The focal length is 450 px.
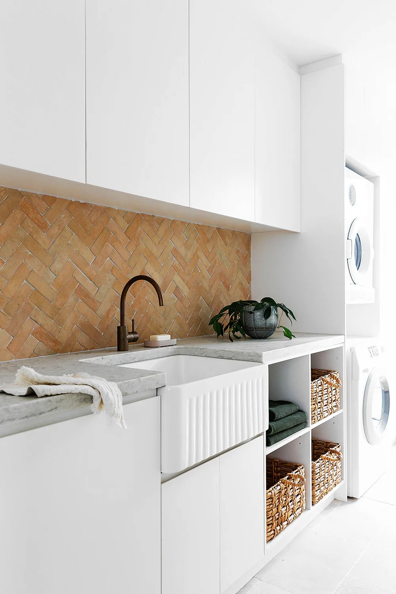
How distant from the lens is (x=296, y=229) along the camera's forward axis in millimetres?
2678

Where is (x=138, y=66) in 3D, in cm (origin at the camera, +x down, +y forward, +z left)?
(-83, 162, 22)

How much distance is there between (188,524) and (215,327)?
1.10 meters

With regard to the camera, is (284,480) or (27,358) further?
(284,480)

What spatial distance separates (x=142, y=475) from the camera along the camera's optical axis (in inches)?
49.6

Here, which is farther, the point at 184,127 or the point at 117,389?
the point at 184,127

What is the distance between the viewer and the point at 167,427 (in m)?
1.33

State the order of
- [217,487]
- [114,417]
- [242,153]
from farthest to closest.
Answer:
[242,153] → [217,487] → [114,417]

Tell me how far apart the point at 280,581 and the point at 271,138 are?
2.10 metres

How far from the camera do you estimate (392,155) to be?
343 cm

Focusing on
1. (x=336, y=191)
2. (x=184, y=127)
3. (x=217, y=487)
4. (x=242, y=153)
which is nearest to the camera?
(x=217, y=487)

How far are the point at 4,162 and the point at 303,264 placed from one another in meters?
1.89

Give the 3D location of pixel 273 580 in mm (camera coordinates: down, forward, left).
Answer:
(1173, 1865, -311)

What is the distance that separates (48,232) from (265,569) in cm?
168

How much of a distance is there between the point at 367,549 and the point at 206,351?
1.20 meters

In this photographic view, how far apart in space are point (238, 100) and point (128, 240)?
33.7 inches

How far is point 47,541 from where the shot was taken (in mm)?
1025

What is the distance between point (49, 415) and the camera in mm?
1027

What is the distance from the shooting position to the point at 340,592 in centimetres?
179

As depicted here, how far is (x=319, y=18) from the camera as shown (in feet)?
7.18

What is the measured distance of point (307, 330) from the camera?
8.83 ft

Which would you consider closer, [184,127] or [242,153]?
[184,127]

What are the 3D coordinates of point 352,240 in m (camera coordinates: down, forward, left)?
(-0.34, 2.73, -0.93)
